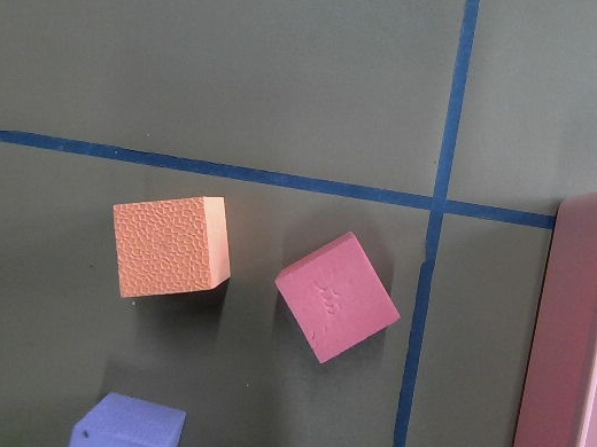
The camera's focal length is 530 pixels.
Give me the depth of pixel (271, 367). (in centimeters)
approx. 41 centimeters
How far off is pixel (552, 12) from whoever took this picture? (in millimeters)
approx. 382 millimeters
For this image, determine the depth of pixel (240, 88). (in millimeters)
approx. 397 millimeters
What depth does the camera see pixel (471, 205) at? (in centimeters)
approx. 39 centimeters
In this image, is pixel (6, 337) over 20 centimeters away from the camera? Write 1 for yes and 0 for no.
1
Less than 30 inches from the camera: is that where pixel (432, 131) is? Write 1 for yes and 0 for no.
1
